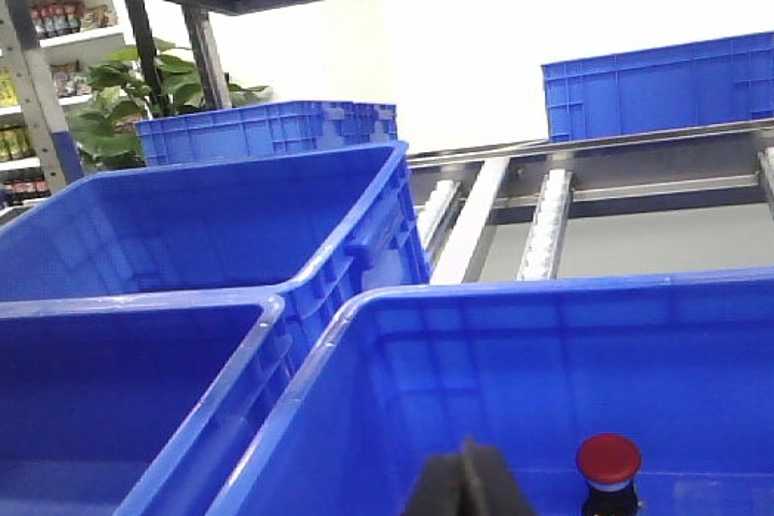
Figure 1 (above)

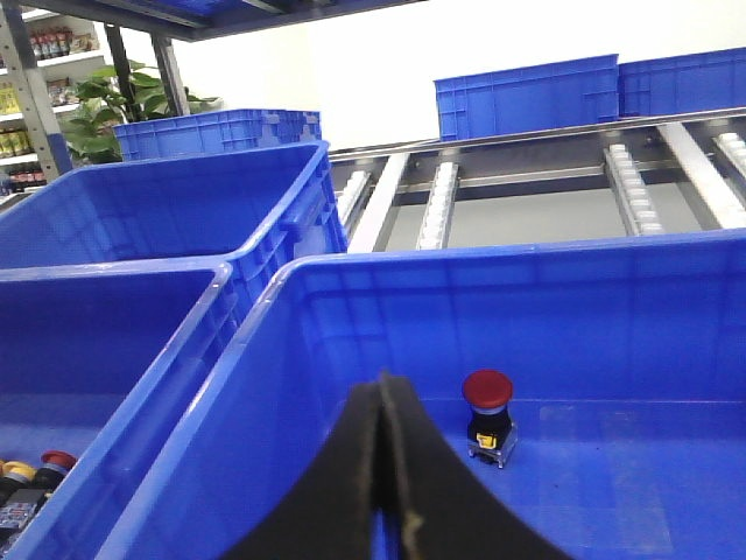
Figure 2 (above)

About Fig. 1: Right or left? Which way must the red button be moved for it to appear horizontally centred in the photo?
Left
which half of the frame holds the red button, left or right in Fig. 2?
Right
